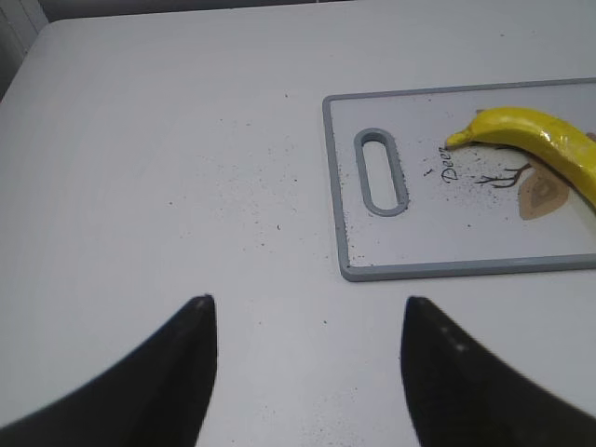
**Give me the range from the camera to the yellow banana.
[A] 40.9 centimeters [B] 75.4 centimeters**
A

